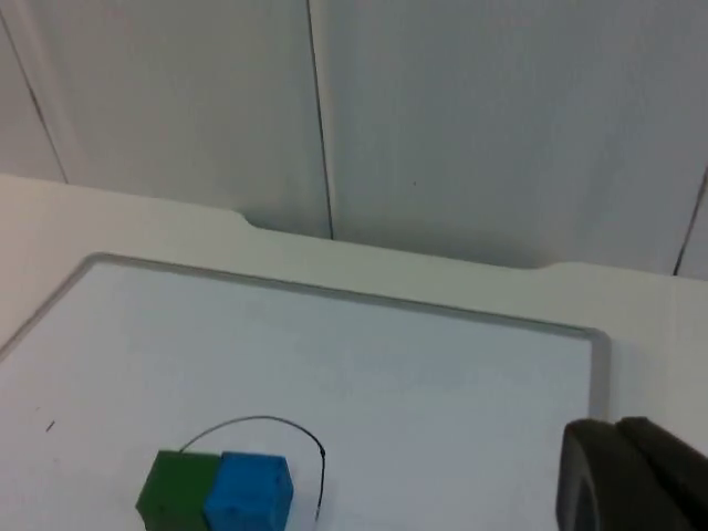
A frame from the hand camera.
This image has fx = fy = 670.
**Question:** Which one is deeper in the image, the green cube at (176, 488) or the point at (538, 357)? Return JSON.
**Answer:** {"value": "point at (538, 357)"}

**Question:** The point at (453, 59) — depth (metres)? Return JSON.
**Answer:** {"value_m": 0.645}

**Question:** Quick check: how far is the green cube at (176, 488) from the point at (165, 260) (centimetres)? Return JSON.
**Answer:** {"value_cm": 36.3}

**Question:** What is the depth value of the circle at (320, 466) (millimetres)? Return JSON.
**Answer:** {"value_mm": 564}

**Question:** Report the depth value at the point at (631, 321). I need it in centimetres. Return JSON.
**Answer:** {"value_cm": 67.4}

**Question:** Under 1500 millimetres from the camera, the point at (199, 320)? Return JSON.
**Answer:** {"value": true}

